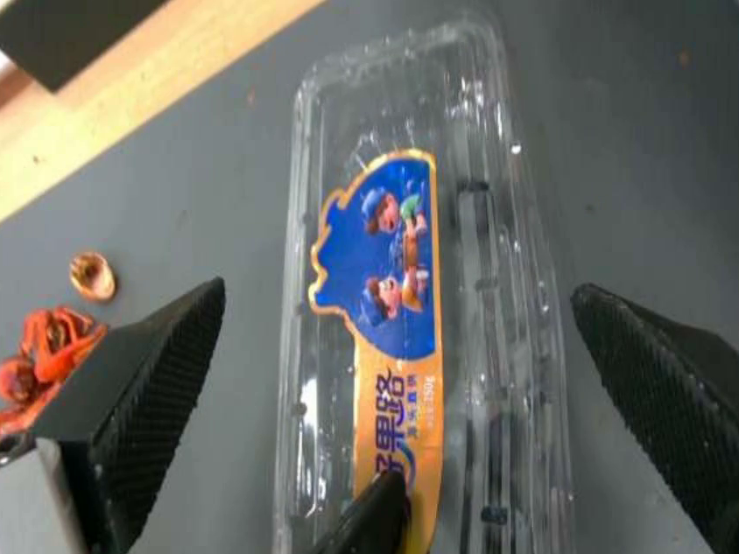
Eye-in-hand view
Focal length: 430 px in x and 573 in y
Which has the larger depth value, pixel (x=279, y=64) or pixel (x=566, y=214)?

pixel (x=279, y=64)

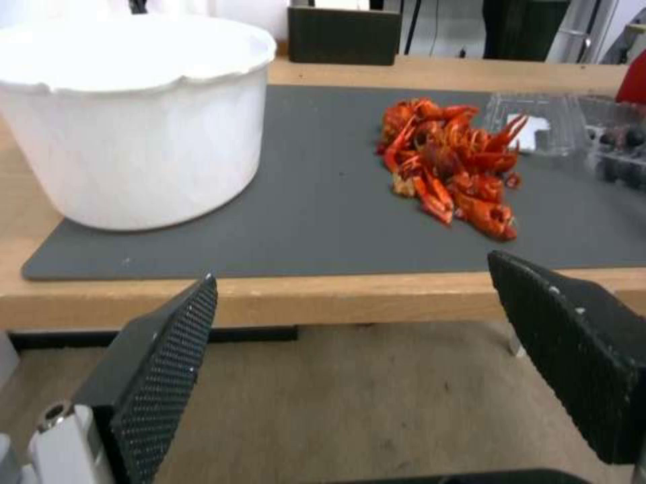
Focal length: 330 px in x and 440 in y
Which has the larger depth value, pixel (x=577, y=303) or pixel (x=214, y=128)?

pixel (x=214, y=128)

